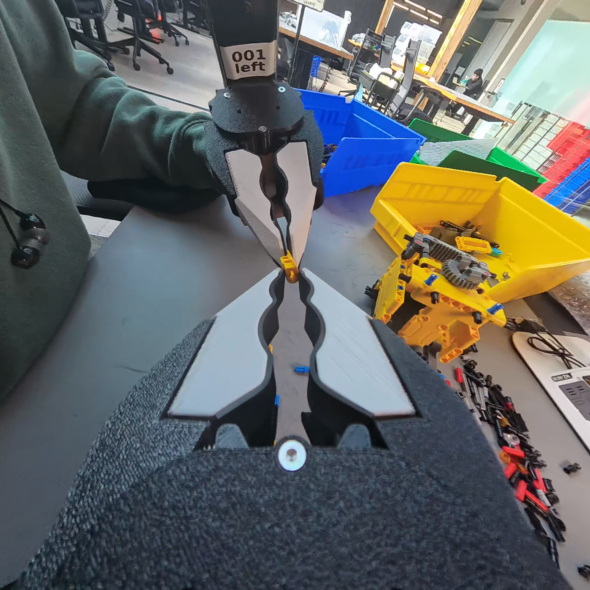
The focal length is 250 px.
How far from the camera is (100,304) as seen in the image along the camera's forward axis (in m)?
0.21

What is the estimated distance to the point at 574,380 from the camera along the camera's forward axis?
0.939ft

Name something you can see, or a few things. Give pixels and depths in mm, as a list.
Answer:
- blue bin (367, 153): 410 mm

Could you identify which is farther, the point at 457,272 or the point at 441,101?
the point at 441,101

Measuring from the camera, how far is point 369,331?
90 millimetres

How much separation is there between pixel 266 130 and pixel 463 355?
298 mm

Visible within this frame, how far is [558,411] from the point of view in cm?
26.4

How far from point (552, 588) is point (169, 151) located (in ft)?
1.19

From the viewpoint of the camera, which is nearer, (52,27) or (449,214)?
(52,27)

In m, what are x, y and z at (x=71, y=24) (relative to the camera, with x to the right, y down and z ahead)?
(-2.315, -2.802, 2.560)

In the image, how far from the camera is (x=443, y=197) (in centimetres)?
43.2

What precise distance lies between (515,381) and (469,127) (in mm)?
3522

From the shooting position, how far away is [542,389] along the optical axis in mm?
279

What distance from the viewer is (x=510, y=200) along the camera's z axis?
0.46 metres

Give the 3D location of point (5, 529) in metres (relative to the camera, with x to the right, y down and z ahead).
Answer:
(-0.141, 0.114, 0.120)

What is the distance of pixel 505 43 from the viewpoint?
4606mm

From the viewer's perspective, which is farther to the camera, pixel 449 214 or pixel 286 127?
pixel 449 214

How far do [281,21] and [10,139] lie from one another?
3258 millimetres
